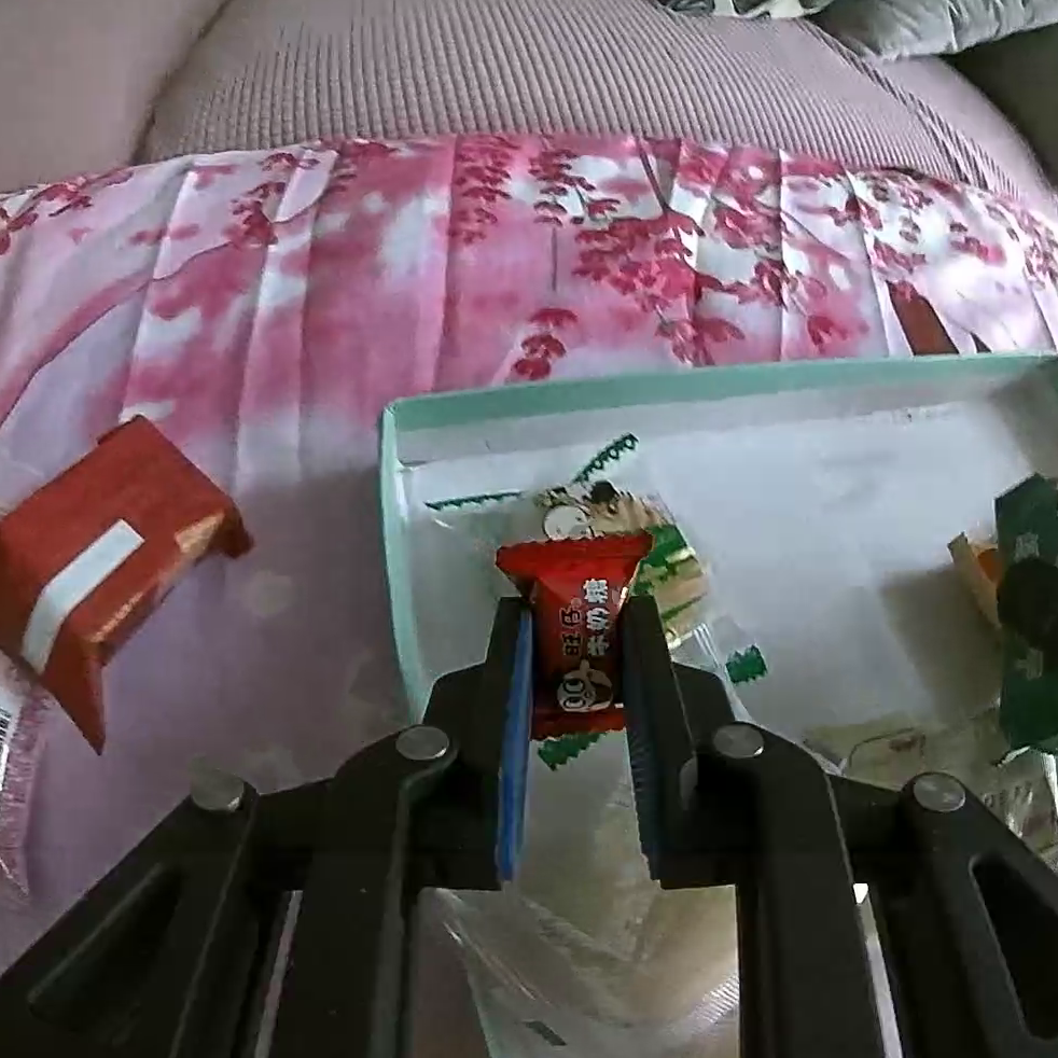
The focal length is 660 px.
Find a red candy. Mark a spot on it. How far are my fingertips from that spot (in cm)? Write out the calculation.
Where the fingertips would meet: at (567, 621), depth: about 13.1 cm
Red candy: at (573, 584), depth: about 11.2 cm
Ahead = object depth - fingertip depth = 11.2 - 13.1 = -1.9 cm
Right of the fingertips: about 0.1 cm
Down from the fingertips: about -1.2 cm
Distance = sqrt(ahead^2 + right^2 + down^2) = sqrt((-1.9)^2 + 0.1^2 + (-1.2)^2) = 2.2 cm
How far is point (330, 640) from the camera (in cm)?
15.8
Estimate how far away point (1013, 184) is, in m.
0.434
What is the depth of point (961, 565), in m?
0.185
